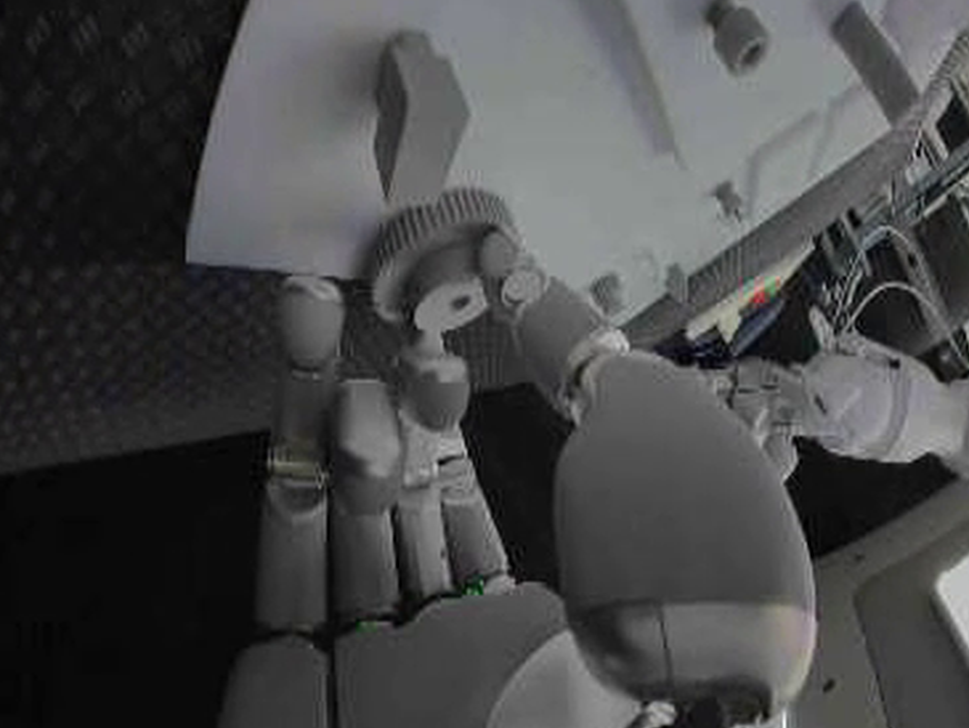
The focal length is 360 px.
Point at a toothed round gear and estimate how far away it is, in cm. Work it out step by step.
Pixel: (457, 221)
Edges: (371, 283), (500, 199)
Span in the image = sqrt((500 - 371)**2 + (283 - 199)**2) = 154 px
Actual span ~ 5.0 cm
Distance = focal length * actual span / span in the image = 360 * 5.0 / 154 = 11.7 cm
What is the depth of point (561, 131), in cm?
10.7
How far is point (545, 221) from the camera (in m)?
0.150
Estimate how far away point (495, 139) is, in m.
0.099
